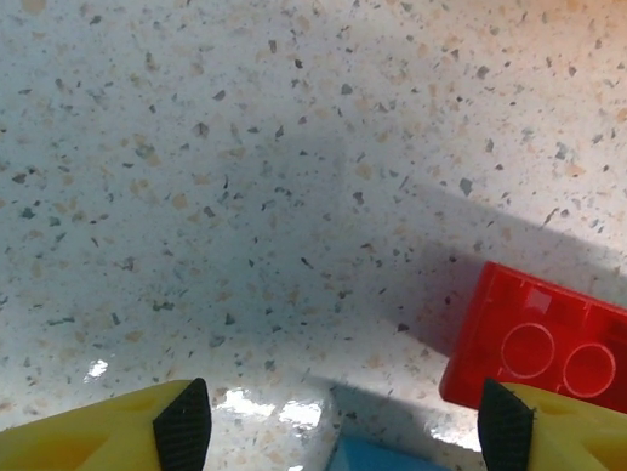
> Say the depth of the table at <193, 124>. [cm]
11.3
> what depth is point <141, 313> at
[cm]
11.8
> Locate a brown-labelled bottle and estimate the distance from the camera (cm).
Not in view.
> Where in the image do you see the red brick, and how far from the camera (in cm)?
<557, 342>, 10.3 cm
